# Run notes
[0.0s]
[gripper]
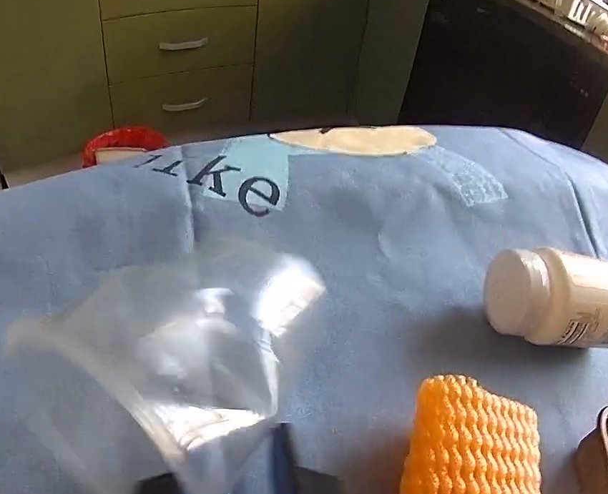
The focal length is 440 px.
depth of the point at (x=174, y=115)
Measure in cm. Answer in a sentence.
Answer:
The depth is 135.3 cm.
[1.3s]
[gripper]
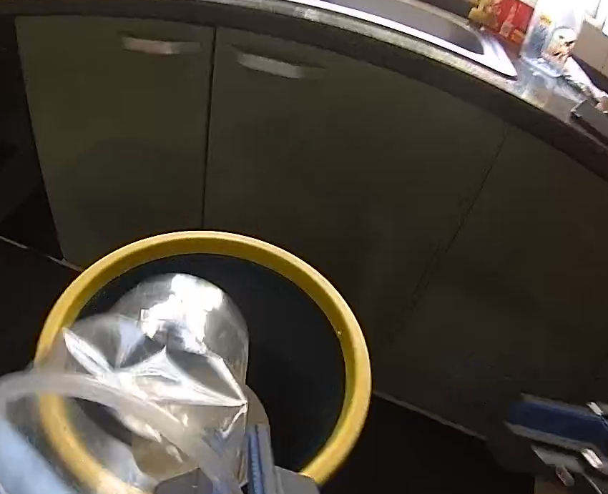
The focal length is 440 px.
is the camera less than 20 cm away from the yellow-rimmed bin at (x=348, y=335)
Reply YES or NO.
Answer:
NO
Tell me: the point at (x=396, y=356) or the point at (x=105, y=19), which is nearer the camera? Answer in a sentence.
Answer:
It's the point at (x=105, y=19).
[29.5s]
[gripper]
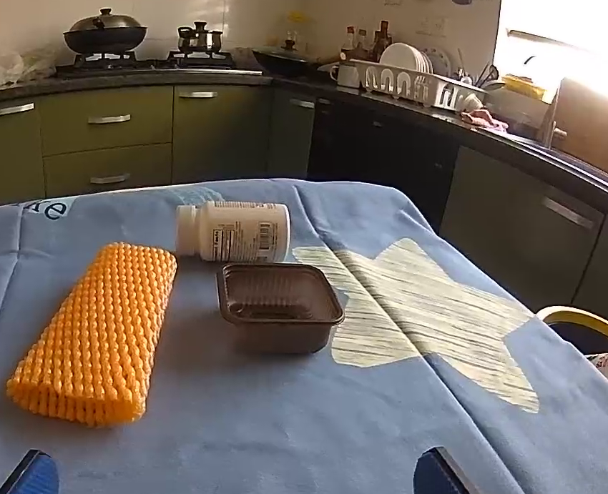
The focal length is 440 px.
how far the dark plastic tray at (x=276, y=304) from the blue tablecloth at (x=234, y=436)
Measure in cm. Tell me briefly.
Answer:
approx 9.3 cm
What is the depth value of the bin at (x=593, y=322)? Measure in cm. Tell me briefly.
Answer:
Roughly 48.1 cm.
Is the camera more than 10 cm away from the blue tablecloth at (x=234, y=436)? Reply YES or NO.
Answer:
YES
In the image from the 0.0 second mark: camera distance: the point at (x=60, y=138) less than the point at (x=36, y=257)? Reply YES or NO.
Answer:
NO
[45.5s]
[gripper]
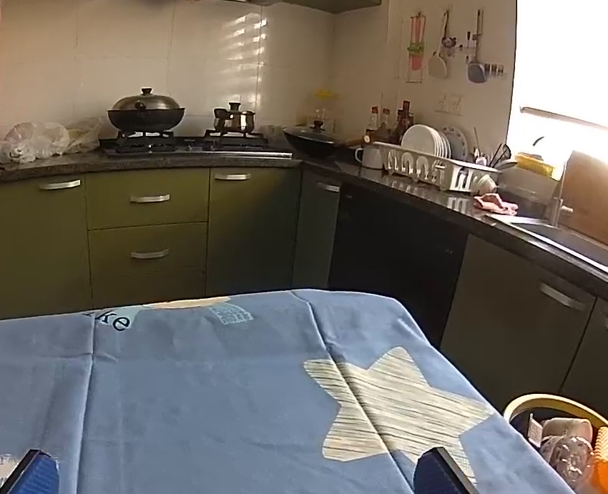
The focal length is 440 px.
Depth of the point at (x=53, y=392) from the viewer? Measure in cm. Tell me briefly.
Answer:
Approximately 35.2 cm.
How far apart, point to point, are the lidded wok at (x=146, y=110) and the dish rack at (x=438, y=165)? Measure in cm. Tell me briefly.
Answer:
Roughly 108.6 cm in a straight line.
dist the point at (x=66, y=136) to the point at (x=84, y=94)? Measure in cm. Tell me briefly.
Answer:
roughly 28.2 cm
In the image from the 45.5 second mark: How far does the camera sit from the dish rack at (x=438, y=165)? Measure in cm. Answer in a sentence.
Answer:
That's 148.0 cm.
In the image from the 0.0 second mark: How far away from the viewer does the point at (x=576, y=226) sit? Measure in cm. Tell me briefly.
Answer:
Estimated at 27.4 cm.
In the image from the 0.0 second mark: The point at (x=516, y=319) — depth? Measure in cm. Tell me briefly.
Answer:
Close to 18.7 cm.
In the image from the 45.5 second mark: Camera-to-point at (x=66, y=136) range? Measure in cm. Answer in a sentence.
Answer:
The camera is 160.2 cm from the point at (x=66, y=136).
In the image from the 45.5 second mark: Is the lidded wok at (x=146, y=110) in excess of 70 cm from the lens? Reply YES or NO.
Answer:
YES
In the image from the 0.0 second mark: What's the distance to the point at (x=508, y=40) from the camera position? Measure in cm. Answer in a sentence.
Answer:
It's about 93.1 cm away.
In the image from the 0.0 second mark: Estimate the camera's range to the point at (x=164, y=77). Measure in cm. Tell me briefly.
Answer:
Around 124.8 cm.
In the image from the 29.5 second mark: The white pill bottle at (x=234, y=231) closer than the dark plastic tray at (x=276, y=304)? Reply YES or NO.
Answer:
NO
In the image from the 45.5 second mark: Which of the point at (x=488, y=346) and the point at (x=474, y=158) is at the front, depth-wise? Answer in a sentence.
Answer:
The closer one is the point at (x=488, y=346).
